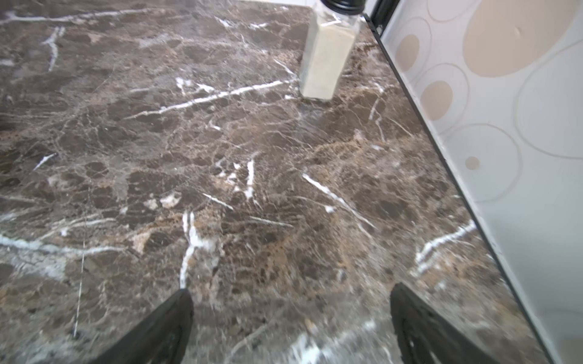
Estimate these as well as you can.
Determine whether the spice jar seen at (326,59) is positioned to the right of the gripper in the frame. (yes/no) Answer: Yes.
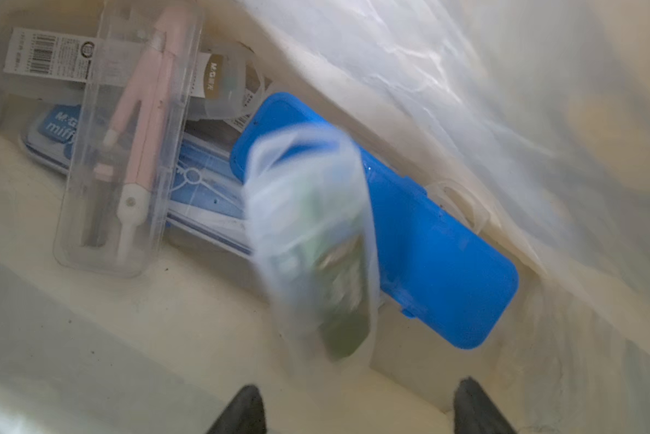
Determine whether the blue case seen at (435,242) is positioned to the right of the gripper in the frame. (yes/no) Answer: Yes.
